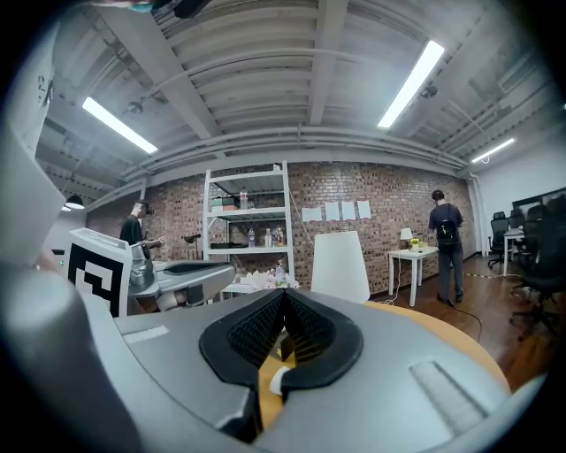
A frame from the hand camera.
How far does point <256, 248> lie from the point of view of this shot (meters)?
Somewhere near 1.36 m.
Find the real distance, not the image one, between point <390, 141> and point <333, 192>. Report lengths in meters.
Straight line: 1.43 m.
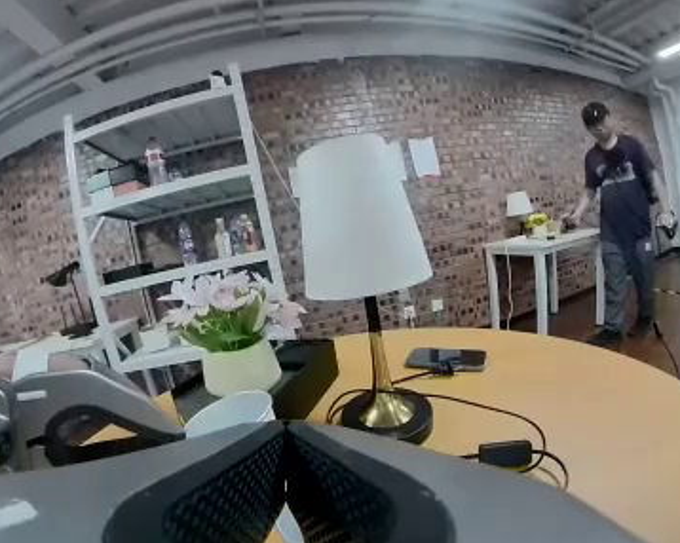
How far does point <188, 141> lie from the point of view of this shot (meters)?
Somewhere near 1.61 m.
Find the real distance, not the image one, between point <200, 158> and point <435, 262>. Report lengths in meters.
Straight line: 1.85 m.
